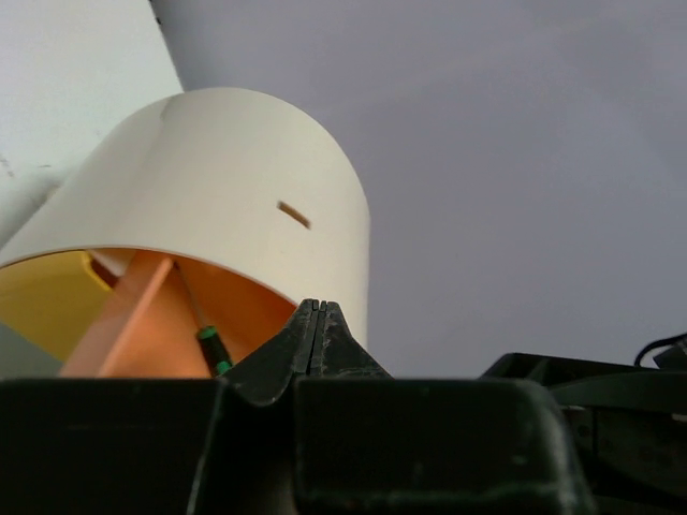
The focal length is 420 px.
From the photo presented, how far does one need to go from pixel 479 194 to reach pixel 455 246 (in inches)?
3.14

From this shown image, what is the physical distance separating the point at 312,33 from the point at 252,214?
43.6cm

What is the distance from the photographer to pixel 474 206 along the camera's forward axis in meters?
0.57

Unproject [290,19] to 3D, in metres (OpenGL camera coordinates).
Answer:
(-0.060, 0.321, -0.554)

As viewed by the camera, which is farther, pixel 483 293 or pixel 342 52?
pixel 483 293

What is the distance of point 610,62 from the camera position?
47.5 cm

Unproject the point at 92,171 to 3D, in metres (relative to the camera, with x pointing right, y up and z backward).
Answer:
(-0.147, 0.055, -0.253)

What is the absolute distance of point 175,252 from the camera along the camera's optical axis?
0.19 m

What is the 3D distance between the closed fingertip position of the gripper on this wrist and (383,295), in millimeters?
520

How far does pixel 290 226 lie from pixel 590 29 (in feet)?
1.53

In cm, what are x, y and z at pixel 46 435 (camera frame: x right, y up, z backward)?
(-2.2, -1.3, -3.1)

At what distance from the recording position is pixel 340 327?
0.11 metres

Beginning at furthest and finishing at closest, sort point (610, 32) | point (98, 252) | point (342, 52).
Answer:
1. point (342, 52)
2. point (610, 32)
3. point (98, 252)

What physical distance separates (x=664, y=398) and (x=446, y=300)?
0.42 m

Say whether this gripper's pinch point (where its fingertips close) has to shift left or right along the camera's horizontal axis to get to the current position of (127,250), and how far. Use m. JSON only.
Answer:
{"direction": "left", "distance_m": 0.094}

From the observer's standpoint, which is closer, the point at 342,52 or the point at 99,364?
the point at 99,364

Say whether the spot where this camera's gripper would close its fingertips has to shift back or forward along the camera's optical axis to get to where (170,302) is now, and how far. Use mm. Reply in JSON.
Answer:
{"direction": "forward", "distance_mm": 67}

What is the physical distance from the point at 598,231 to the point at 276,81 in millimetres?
475

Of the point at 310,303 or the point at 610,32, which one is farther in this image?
the point at 610,32

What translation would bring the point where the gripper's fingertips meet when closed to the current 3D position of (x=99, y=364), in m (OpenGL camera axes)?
(-0.083, -0.022, -0.006)

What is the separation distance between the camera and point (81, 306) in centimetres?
20.1

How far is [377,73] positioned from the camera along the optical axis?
1.802ft

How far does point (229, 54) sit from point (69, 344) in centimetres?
49.7

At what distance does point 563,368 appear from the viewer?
256 mm

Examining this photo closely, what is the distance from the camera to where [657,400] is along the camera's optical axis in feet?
0.71

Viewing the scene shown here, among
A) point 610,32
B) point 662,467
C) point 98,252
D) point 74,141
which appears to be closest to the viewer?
point 98,252

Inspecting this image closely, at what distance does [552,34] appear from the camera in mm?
487
